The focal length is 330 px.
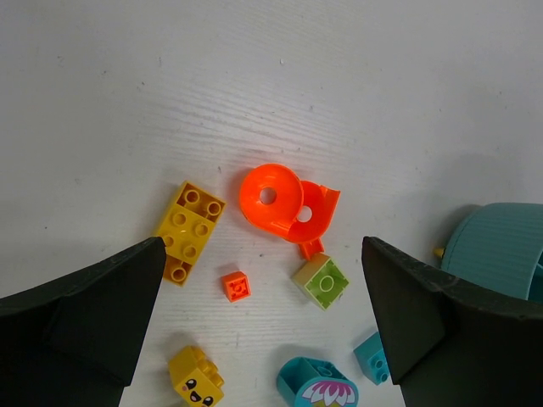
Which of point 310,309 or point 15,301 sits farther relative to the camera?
point 310,309

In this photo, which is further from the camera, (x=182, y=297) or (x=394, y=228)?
(x=394, y=228)

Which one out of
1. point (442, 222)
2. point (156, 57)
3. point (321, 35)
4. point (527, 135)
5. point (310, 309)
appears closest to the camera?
point (156, 57)

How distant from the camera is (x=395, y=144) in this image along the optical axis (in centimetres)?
30.2

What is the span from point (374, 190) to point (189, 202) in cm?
16.8

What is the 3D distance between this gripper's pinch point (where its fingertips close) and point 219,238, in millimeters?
99

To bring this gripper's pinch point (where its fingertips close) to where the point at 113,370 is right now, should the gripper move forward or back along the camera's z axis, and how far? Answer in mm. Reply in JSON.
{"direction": "back", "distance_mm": 46}

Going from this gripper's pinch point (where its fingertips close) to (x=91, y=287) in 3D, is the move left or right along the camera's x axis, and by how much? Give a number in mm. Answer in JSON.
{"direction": "left", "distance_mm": 45}

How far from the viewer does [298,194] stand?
0.789ft

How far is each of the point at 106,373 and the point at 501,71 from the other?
1.429 feet

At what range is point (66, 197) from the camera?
200 millimetres

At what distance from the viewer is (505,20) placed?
13.62 inches

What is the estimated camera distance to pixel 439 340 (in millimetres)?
81

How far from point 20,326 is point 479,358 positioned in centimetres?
9.3

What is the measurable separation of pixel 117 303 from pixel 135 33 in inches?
6.93

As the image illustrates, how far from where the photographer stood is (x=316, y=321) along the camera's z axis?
0.941 ft

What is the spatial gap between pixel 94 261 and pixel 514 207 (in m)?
0.36

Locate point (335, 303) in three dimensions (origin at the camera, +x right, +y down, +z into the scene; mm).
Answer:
(55, 85, 293)

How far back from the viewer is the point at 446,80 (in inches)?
12.60

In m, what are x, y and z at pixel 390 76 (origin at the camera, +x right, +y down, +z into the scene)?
(0.103, -0.116, 0.292)

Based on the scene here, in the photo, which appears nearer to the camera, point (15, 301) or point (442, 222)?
point (15, 301)

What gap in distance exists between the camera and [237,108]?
238 mm

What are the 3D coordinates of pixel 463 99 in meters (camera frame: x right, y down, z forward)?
(0.192, -0.110, 0.333)

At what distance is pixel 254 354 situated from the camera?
265mm

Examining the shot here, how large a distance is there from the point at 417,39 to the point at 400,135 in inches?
3.48

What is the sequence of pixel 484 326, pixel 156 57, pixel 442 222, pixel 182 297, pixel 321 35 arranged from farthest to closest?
pixel 442 222
pixel 321 35
pixel 182 297
pixel 156 57
pixel 484 326

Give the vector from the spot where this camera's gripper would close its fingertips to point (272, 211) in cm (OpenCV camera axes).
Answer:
(0.5, -1.4, 9.4)
